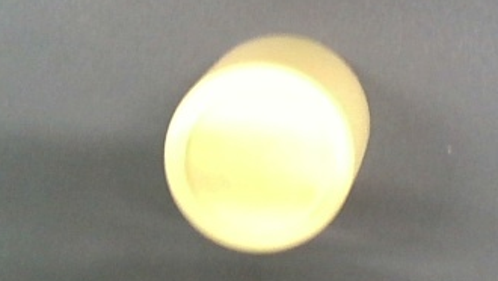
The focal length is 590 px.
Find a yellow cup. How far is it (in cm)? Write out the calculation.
Location: (267, 136)
Edge pixels: (182, 100), (351, 184)
Size in the image = sqrt((351 - 182)**2 + (184 - 100)**2) = 189 px
Physical size ~ 5.6 cm
Distance from the camera = focal length * physical size / size in the image = 590 * 5.6 / 189 = 17.5 cm
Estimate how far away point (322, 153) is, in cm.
17.0
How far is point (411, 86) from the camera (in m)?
0.254
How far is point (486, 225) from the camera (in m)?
0.259
